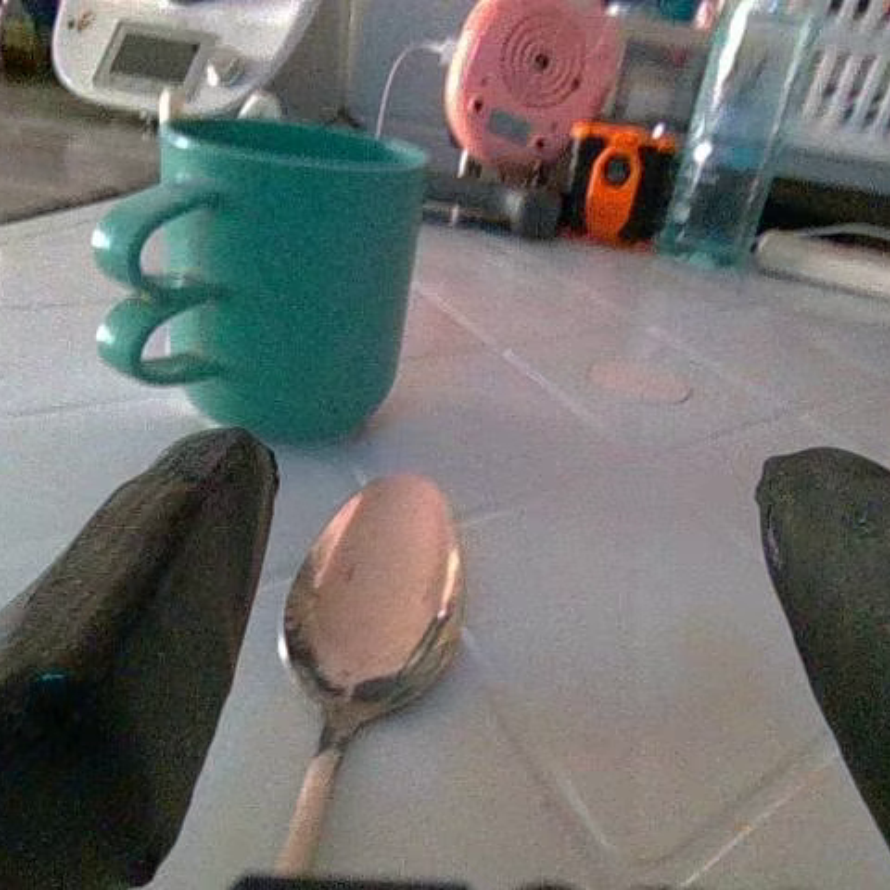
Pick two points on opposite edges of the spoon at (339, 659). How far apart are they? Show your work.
Physical size ≈ 3.3 cm
Edges: (281, 618), (404, 706)
Size in pixels = √((404 - 281)² + (706 - 618)²) = 151 px
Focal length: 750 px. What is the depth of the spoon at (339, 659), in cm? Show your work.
Depth = focal length × physical size / size in pixels = 750 × 3.3 / 151 = 16.4 cm
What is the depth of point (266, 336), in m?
0.213
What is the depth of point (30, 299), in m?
0.332
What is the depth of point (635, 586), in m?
0.214
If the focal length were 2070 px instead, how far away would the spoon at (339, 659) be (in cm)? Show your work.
Depth = focal length × physical size / size in pixels = 2070 × 3.3 / 151 = 45.2 cm
